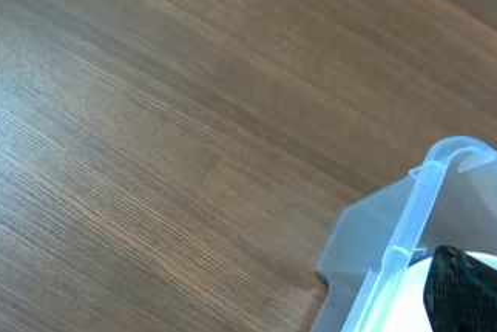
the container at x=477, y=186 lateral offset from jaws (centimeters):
right: 17.1
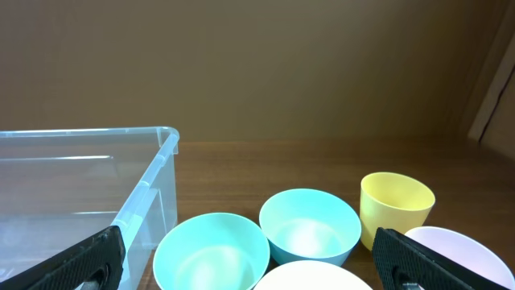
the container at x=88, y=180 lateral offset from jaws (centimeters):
left: 23.6
